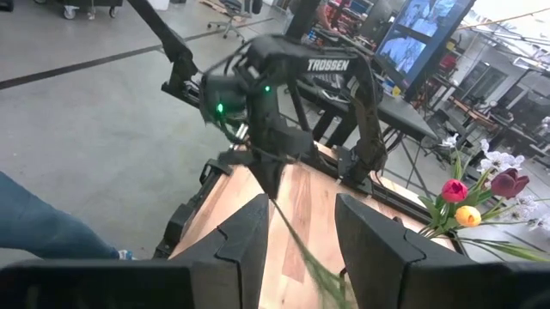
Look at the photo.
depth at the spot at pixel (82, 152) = 158.7 cm
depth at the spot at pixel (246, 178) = 66.8 cm
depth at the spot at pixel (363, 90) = 58.1 cm
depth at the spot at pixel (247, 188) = 64.4 cm
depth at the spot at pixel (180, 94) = 81.3 cm
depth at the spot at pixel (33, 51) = 210.3 cm
